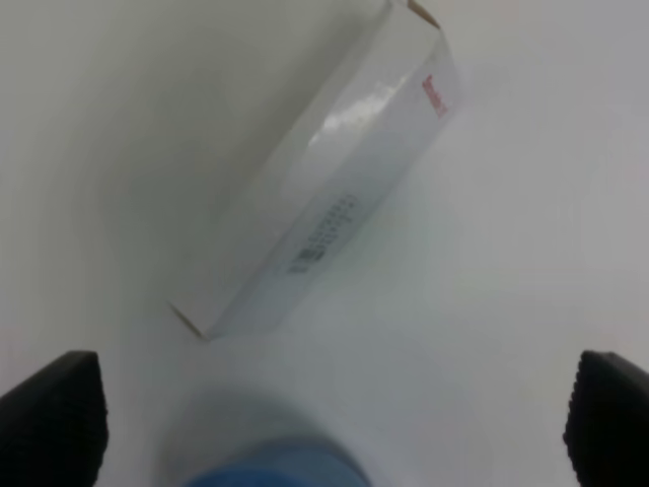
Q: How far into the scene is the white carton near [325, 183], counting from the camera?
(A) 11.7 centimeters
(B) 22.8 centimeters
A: (B)
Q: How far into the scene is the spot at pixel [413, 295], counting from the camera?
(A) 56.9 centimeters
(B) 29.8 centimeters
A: (B)
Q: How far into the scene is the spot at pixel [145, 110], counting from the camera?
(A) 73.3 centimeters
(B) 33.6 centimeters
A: (B)
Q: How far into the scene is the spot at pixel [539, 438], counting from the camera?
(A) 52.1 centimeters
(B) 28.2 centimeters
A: (B)
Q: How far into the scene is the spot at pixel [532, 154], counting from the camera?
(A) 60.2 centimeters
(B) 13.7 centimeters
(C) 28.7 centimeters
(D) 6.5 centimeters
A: (C)
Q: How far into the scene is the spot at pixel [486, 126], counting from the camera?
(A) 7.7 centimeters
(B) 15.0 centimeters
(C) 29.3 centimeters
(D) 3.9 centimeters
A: (C)
